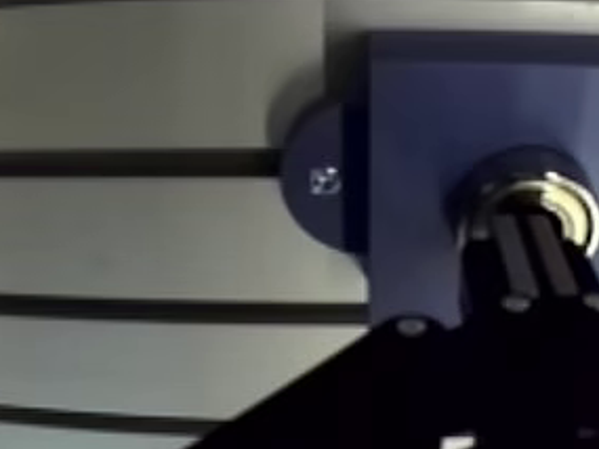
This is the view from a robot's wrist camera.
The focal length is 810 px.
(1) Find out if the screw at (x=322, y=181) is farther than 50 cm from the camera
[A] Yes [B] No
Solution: B
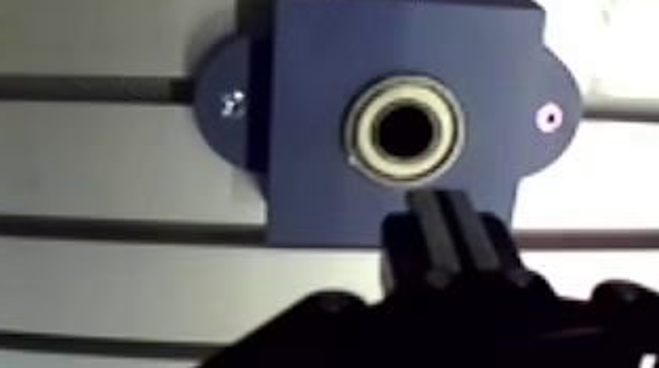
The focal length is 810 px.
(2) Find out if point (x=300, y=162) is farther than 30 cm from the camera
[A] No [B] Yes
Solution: A
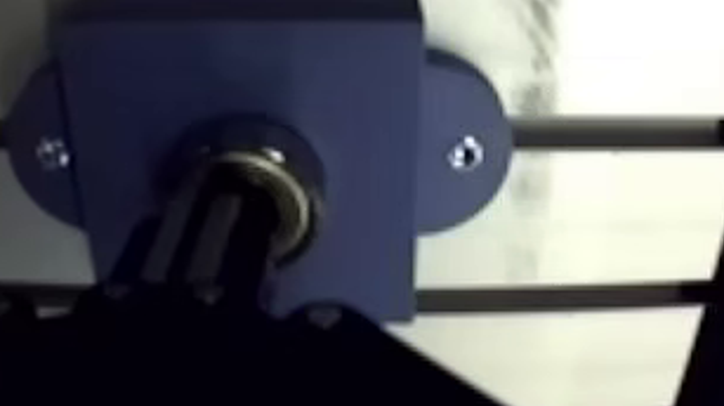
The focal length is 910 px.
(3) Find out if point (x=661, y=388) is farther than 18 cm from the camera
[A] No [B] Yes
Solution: B
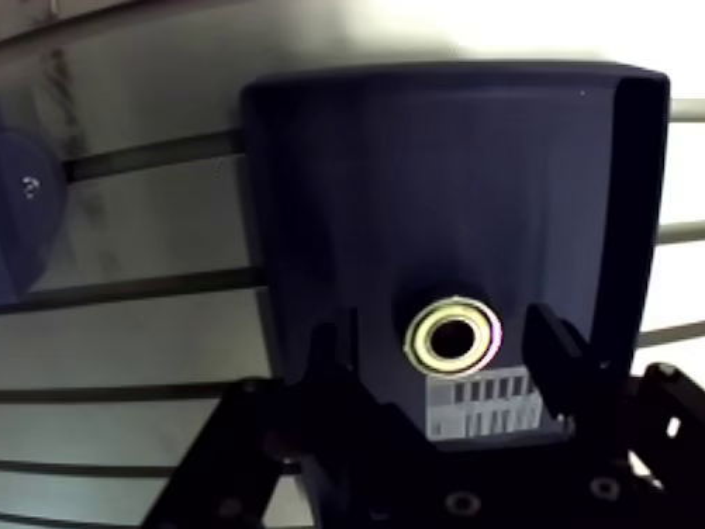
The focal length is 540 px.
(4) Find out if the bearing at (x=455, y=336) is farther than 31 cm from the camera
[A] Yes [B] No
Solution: B
